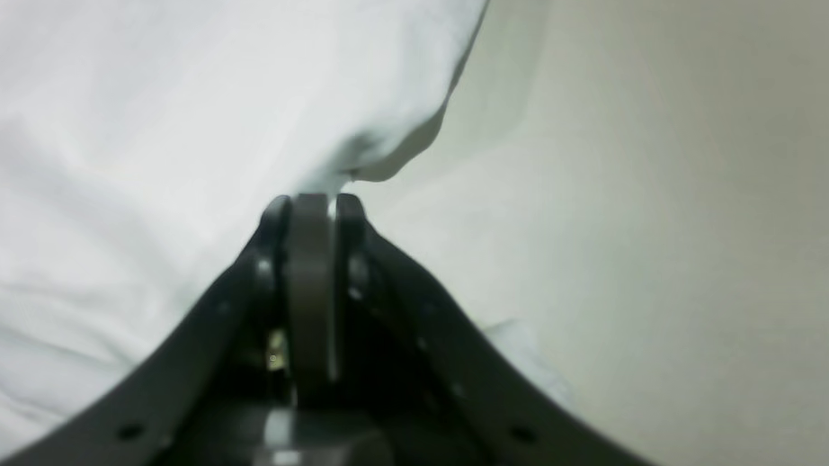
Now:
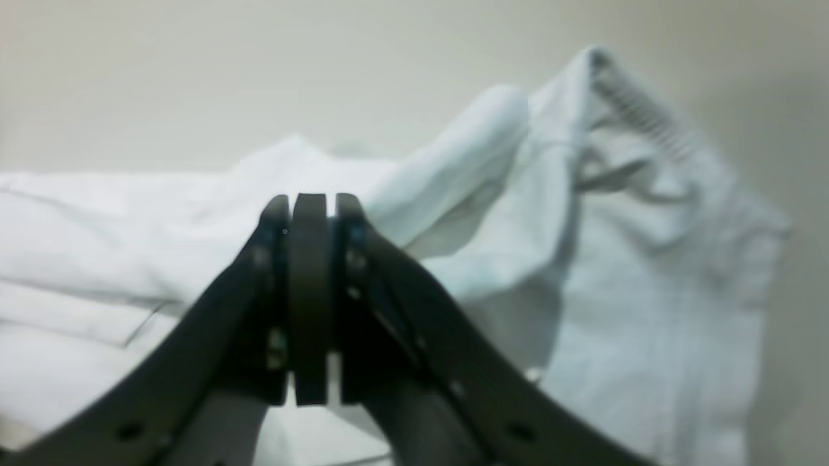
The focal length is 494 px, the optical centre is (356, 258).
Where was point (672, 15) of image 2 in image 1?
out of view
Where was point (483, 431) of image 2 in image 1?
on the gripper
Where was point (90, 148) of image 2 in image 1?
out of view
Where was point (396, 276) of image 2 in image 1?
on the gripper
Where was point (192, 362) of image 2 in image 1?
on the gripper
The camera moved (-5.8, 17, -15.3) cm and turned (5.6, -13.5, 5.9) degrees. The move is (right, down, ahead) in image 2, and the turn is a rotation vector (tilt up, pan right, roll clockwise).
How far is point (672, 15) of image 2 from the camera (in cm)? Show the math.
In image 1: out of view, so can't triangulate
Estimated depth ≈ 23.7 cm
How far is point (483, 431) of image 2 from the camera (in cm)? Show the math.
In image 1: it moves with the camera, so can't triangulate
Estimated depth ≈ 5.8 cm
